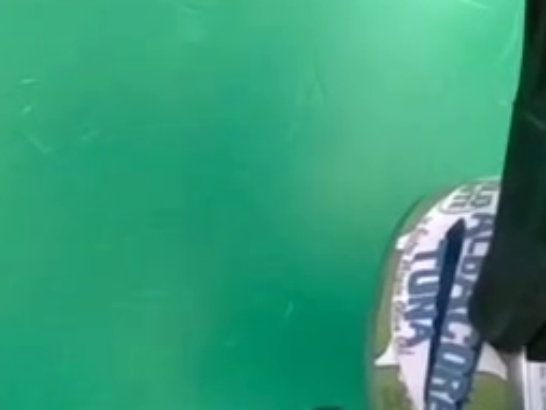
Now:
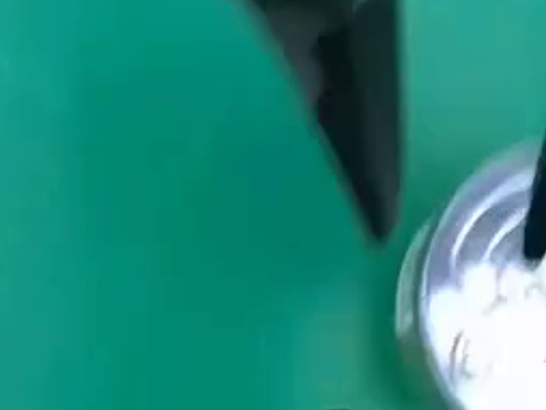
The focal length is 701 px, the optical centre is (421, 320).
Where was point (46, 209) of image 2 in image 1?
[134, 101]
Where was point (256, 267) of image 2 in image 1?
[296, 232]
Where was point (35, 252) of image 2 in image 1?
[109, 134]
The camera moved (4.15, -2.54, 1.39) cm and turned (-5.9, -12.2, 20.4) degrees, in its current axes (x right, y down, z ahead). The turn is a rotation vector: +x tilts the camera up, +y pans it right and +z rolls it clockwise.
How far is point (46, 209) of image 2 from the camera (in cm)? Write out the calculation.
Match in image 1: (134, 101)
Lens distortion: small
With the camera's turn undone = (134, 101) rotated by (5.9, 12.2, -20.4) degrees = (221, 124)
Parallax in x = 221 - 46 = 175 px
Pixels from centre = 221 - 421 = -200 px
Depth = (focal length * move right - pixels from centre * move ahead) / parallax = (701 * 4.15 - (-200) * 1.39) / 175 = (2909.15 - (-278)) / 175 = 3187.15 / 175 = 18.2 cm
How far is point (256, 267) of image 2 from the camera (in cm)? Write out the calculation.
Match in image 1: (296, 232)
Lens distortion: small
With the camera's turn undone = (296, 232) rotated by (5.9, 12.2, -20.4) degrees = (407, 184)
Parallax in x = 407 - 256 = 151 px
Pixels from centre = 407 - 421 = -14 px
Depth = (focal length * move right - pixels from centre * move ahead) / parallax = (701 * 4.15 - (-14) * 1.39) / 151 = (2909.15 - (-19.46)) / 151 = 2928.61 / 151 = 19.4 cm
